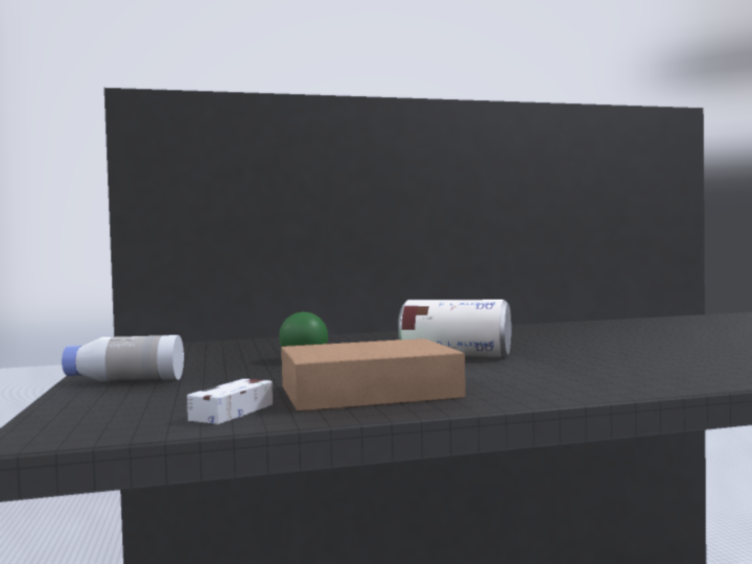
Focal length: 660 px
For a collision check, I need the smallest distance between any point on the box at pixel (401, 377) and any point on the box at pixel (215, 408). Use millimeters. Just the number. 16
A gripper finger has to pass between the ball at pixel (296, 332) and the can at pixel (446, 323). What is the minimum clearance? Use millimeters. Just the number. 82
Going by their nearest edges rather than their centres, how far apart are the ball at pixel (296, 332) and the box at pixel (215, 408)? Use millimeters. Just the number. 193
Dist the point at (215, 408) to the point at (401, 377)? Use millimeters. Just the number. 149
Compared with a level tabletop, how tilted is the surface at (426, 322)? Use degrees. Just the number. 72
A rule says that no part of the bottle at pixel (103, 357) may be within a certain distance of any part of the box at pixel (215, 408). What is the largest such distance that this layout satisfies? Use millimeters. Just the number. 131
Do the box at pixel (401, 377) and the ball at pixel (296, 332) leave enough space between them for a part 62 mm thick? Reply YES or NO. YES
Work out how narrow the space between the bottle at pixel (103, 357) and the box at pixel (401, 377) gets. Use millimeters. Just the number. 116
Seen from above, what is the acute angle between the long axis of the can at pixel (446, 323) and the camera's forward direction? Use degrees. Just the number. 72
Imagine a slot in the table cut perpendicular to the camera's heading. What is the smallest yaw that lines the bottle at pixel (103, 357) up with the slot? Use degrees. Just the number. 3
